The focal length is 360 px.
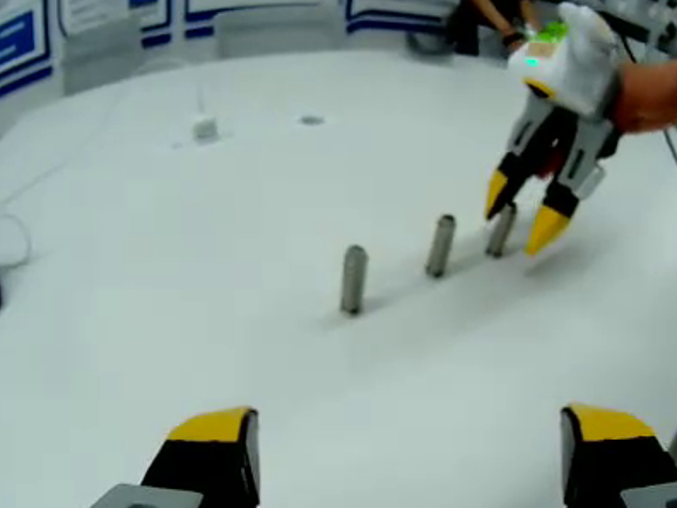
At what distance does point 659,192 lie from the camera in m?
0.46

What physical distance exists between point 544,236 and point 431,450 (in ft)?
0.62

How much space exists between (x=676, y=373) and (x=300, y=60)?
1.03m

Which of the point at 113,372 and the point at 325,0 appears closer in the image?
the point at 113,372

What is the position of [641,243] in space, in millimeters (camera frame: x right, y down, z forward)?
(380, -10, 342)

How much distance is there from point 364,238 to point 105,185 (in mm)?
339

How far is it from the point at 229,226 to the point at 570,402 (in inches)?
12.69

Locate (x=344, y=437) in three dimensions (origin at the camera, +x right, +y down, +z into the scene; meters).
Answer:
(0.000, 0.107, 0.194)

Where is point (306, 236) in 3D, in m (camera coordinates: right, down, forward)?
(-0.029, -0.015, 0.328)

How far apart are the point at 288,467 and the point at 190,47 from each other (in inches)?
85.62

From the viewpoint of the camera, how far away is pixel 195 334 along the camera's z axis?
0.802 feet

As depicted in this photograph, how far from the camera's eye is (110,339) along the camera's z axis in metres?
0.23

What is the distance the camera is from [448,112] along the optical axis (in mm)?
622

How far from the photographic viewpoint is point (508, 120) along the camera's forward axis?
2.060 ft

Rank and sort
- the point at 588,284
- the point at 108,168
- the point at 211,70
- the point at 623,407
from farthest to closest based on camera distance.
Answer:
the point at 211,70, the point at 108,168, the point at 588,284, the point at 623,407

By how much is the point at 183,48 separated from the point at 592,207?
212.0 cm

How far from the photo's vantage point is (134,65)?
143.5 cm

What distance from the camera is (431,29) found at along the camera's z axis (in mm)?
2270

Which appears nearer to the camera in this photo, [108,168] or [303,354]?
[303,354]

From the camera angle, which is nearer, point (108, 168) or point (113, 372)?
point (113, 372)

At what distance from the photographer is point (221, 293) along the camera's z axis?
27.4 cm

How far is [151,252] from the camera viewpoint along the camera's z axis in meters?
0.30

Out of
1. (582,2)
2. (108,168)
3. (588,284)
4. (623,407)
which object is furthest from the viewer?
(582,2)
